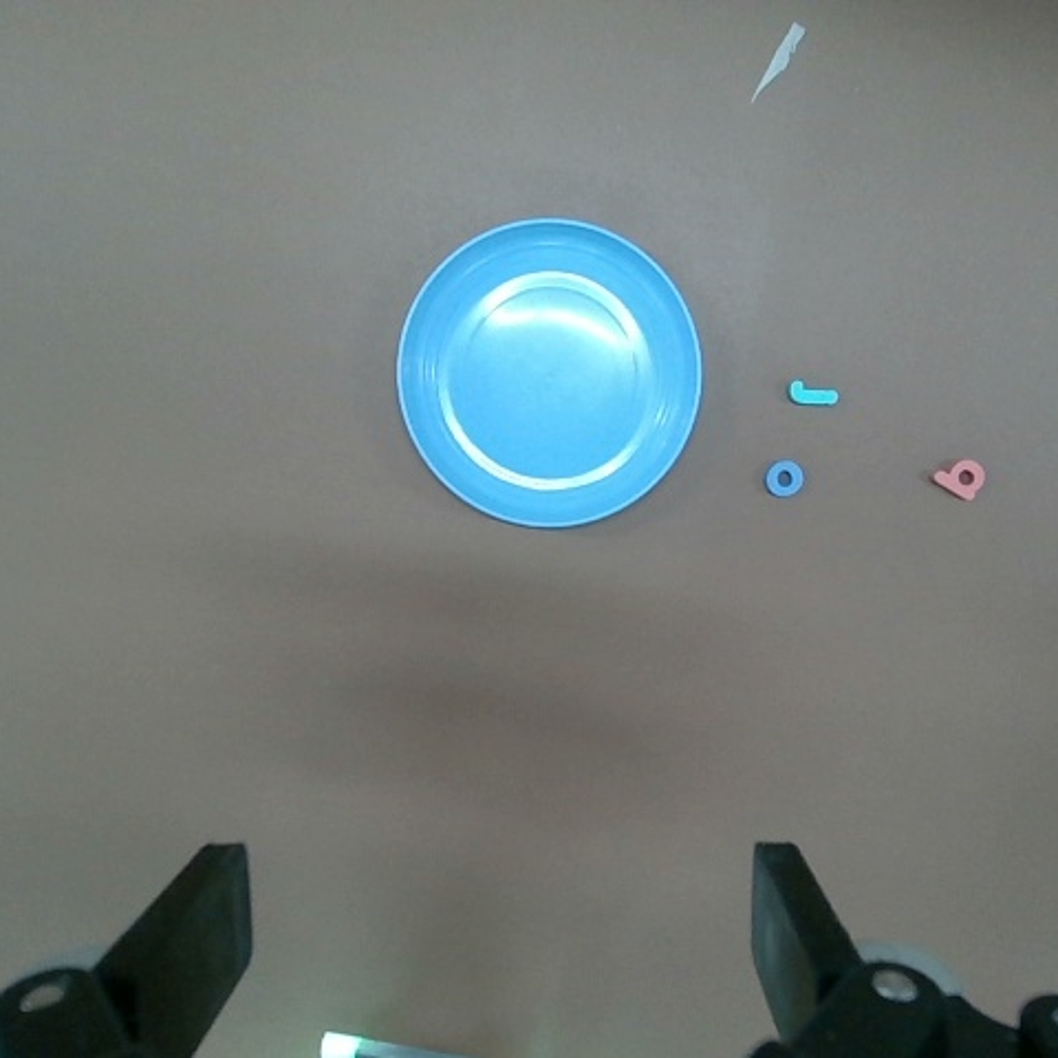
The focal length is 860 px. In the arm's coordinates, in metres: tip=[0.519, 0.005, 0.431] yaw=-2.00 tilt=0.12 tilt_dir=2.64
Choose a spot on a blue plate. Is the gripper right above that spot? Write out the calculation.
Blue plate: at (547, 347)
Going straight down, the gripper lands at: (548, 503)
Error right in the picture ≈ 0.001 m
Error up in the picture ≈ 0.103 m
Picture right, in the arm's axes = (cos(yaw), sin(yaw)) = (cos(-2.00), sin(-2.00)) = (-0.416, -0.909)
Picture up, in the arm's axes = (-sin(yaw), cos(yaw)) = (0.909, -0.416)
Move = error right × picture right + error up × picture up = 0.001 × (-0.416, -0.909) + 0.103 × (0.909, -0.416) = (0.093, -0.044) m
Target = tip + move = (0.519, 0.005) + (0.093, -0.044) = (0.612, -0.039) m
Distance to move = √(0.093² + (-0.044)²) = 0.103 m
Lined up (within 0.02 m)? 0.103 ≥ 0.02, so no
